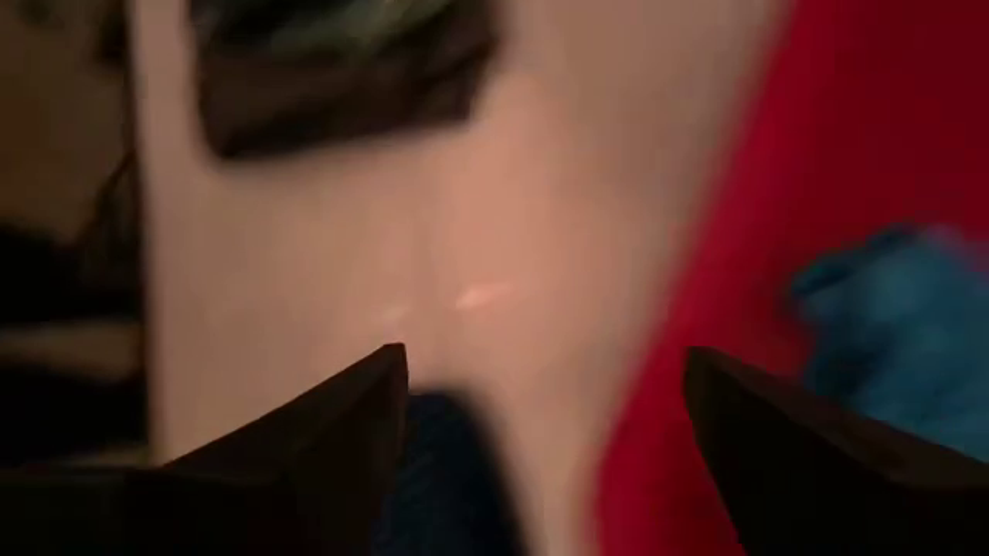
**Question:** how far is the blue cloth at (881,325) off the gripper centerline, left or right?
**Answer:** Right 0.204 m.

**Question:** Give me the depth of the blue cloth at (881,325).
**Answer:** 0.277 m.

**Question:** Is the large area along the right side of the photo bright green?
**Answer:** No, the large area along the right side is red.

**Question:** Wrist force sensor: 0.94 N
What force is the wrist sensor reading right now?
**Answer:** The wrist force sensor is reading 0.94 N.

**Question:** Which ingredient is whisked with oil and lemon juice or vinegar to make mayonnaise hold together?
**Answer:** Egg yolk

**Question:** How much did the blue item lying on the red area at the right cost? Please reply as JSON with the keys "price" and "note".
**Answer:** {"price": null, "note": "The photo can't show what the blue item cost."}

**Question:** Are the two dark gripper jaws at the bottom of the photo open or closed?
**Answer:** The gripper jaws are open, with a wide gap between them.

